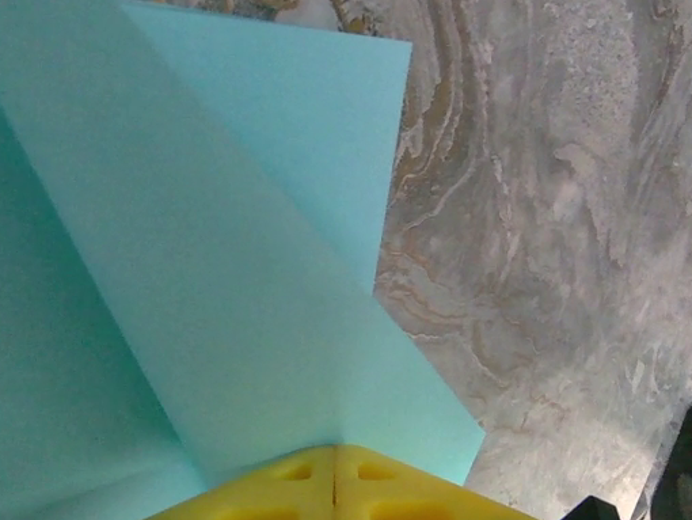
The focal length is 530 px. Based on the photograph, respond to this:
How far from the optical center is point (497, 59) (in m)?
0.14

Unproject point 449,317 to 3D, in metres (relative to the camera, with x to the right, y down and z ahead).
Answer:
(0.030, 0.017, 0.157)

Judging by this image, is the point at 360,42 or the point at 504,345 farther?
the point at 504,345

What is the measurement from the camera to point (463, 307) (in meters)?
0.16

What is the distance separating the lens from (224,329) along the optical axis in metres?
0.08

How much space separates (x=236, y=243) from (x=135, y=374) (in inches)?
1.10

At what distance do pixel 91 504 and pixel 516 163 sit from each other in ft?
0.45

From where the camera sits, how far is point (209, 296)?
0.08 metres

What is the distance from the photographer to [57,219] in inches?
2.76

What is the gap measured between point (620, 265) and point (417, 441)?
0.19m

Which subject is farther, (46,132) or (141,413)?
(141,413)

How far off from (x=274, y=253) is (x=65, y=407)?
39 millimetres

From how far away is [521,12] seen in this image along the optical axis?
5.43 inches

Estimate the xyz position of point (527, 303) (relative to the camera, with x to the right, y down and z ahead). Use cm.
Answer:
(6.5, 1.6, 19.5)

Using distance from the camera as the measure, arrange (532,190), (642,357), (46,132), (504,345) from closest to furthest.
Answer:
(46,132) → (532,190) → (504,345) → (642,357)

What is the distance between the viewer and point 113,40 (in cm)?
6.5

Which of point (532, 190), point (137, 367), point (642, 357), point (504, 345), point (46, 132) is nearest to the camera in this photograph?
point (46, 132)

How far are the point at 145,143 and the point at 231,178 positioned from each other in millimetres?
13

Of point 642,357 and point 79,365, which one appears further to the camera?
point 642,357

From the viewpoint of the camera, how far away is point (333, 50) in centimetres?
9.1

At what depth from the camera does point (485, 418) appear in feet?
0.66

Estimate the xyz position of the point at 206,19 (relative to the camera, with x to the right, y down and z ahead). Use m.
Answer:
(-0.020, -0.034, 0.076)
